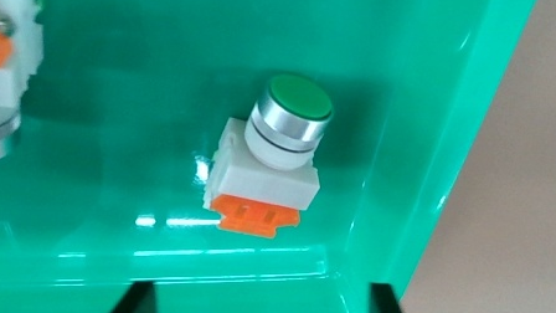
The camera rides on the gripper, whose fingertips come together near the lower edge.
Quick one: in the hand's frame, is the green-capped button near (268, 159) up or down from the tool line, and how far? up 2 inches
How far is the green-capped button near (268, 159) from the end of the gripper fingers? ~2 inches
